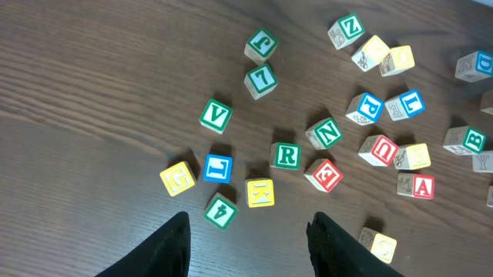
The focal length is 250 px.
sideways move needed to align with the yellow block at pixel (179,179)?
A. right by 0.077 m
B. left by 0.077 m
B.
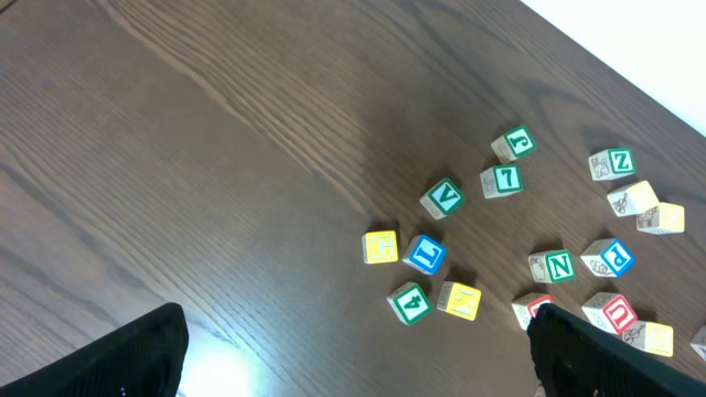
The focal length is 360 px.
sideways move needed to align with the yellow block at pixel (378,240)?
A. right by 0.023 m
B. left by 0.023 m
A.
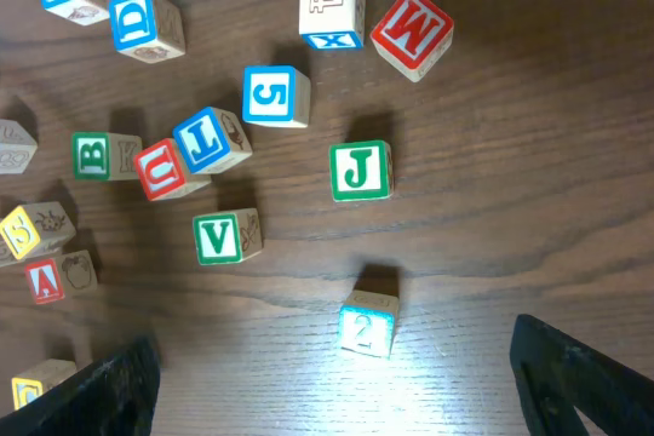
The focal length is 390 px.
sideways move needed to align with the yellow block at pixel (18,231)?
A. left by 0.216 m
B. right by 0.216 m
A.
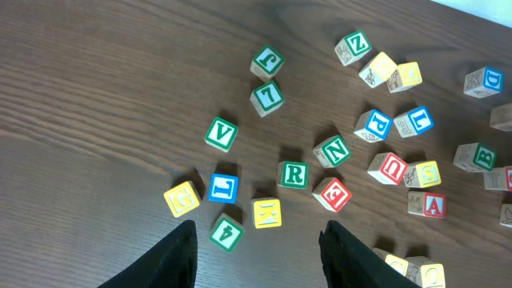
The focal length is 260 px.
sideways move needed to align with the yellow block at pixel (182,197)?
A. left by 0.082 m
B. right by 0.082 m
A.
